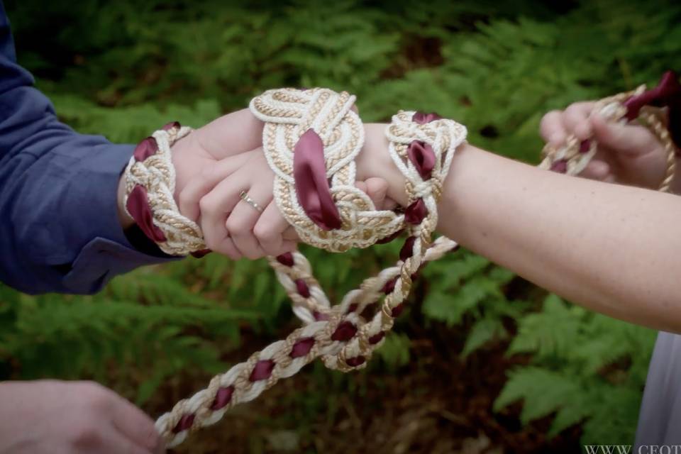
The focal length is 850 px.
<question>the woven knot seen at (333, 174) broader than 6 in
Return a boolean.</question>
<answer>false</answer>
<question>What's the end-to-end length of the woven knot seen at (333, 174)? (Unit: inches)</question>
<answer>4.7 in</answer>
